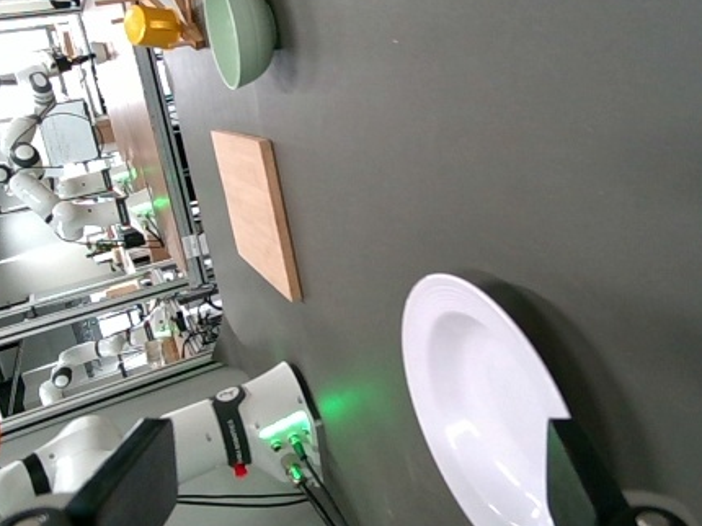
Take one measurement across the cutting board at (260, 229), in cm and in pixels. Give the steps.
Physical size ≈ 25.1 cm
Edge pixels: (240, 134), (273, 287)
Size in pixels = √((273 − 240)² + (287 − 134)²) = 157 px
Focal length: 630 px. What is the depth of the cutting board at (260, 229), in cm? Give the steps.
Distance from the camera = focal length × physical size / size in pixels = 630 × 25.1 / 157 = 100.7 cm
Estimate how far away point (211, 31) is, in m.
0.784
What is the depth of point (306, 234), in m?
0.828
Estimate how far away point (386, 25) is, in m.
0.496
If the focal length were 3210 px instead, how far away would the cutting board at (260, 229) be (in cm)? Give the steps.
Distance from the camera = focal length × physical size / size in pixels = 3210 × 25.1 / 157 = 513.2 cm
